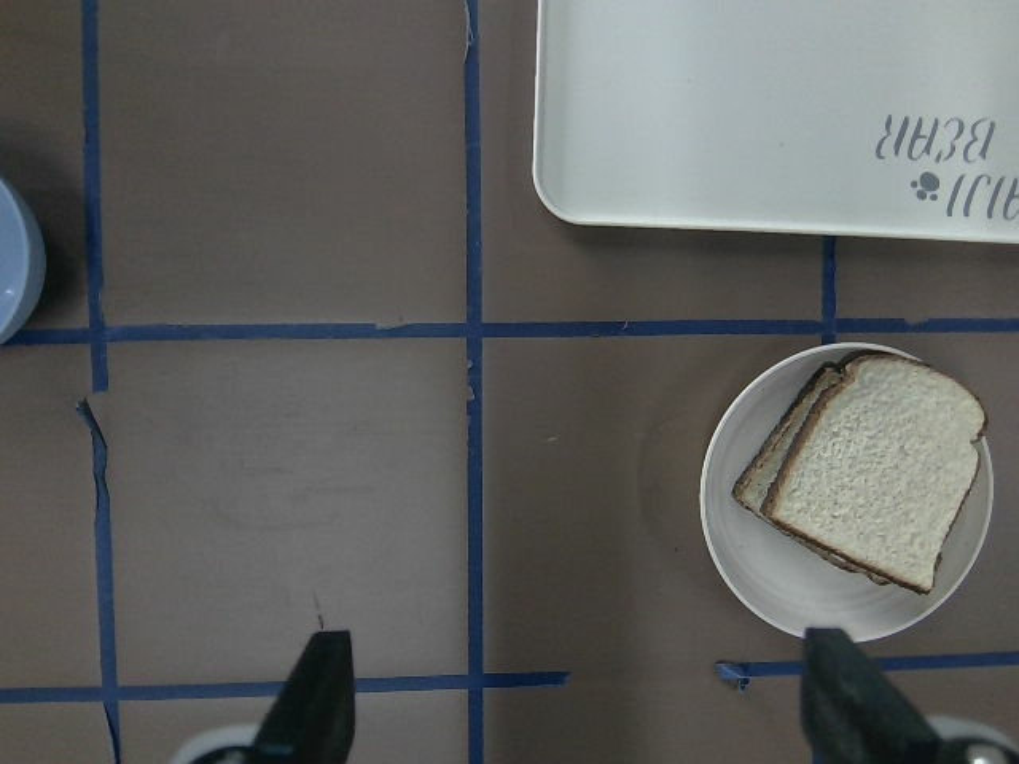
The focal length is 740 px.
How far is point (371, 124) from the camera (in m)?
0.474
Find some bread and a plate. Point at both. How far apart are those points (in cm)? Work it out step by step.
Bread: at (865, 470), depth: about 47.3 cm
Plate: at (780, 580), depth: about 50.3 cm
Offset in the image plane: about 8.9 cm
Depth offset = 50.3 - 47.3 = 3.0 cm
Total distance = sqrt(offset in the image plane^2 + depth offset^2) = sqrt(8.9^2 + 3.0^2) = 9.4 cm
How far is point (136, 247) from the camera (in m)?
0.469
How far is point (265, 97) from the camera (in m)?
0.469
